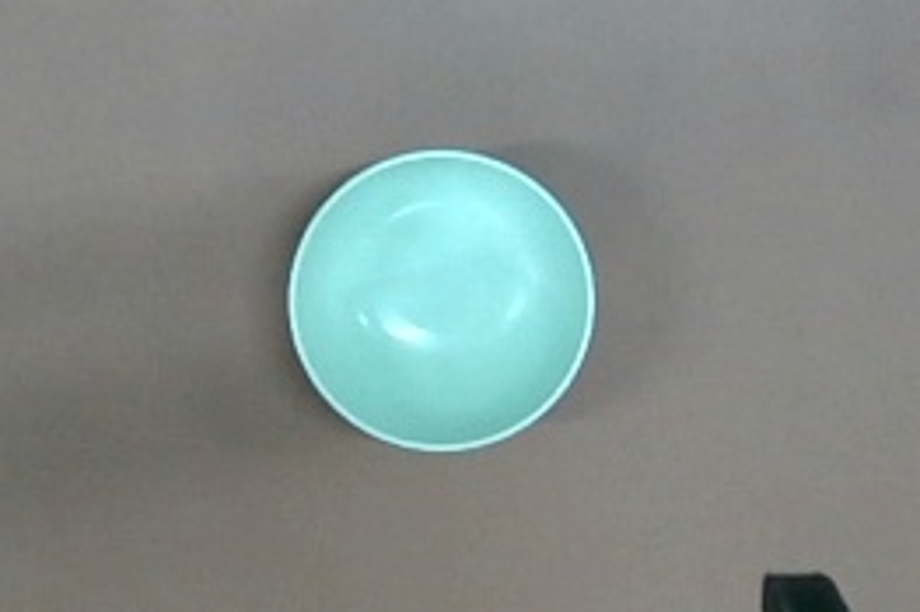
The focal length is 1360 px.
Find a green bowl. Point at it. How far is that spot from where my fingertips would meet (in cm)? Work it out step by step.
Where the fingertips would meet: pixel (364, 603), depth ≈ 16.4 cm
Green bowl: pixel (439, 281), depth ≈ 62.8 cm
Forward = object depth - fingertip depth = 62.8 - 16.4 = 46.4 cm
Right of the fingertips ≈ 0.4 cm
Down from the fingertips ≈ 1.9 cm
Straight-line distance = √(forward² + right² + down²) = √(46.4² + 0.4² + 1.9²) = 46.4 cm
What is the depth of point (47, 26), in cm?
63.1
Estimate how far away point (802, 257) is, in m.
0.637
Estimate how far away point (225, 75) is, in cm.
63.3
